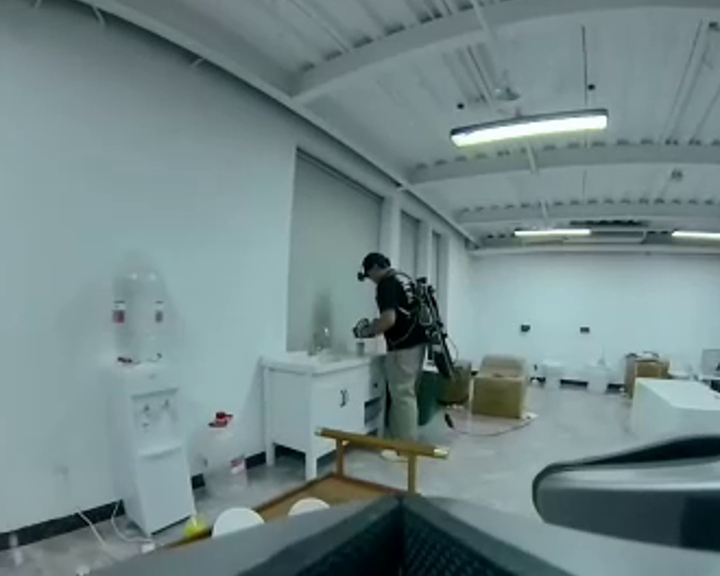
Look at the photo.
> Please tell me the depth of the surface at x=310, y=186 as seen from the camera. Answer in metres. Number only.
2.88
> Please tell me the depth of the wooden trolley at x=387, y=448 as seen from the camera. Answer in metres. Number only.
0.76
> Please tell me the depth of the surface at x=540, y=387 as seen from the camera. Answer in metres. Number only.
4.83
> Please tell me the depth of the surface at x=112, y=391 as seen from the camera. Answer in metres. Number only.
1.35
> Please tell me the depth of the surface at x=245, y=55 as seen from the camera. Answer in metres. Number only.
1.96
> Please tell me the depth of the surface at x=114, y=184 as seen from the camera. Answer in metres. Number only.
1.52
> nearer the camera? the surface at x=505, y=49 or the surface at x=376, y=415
surface at x=505, y=49
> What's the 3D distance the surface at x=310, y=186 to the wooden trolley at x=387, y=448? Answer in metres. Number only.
2.53
